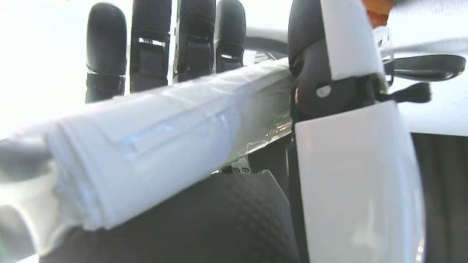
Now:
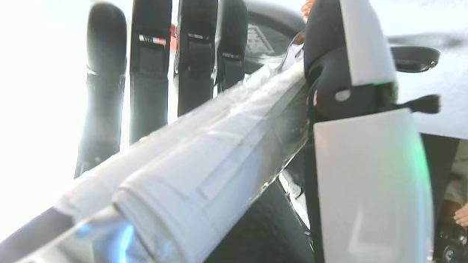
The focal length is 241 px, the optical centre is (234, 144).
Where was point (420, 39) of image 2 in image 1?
[442, 45]
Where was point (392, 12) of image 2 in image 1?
[405, 23]
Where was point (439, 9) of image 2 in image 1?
[456, 14]
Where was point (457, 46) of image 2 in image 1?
out of view
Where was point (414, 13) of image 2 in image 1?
[430, 22]
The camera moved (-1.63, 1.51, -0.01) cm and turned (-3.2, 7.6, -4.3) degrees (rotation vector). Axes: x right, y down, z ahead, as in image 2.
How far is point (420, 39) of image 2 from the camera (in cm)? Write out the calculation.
Same point in image 1: (442, 45)
Lens distortion: too large to triangulate
Depth by eye ~ 22.9 cm
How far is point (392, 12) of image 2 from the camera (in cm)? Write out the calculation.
Same point in image 1: (405, 23)
Lens distortion: too large to triangulate
Depth by eye ~ 20.6 cm
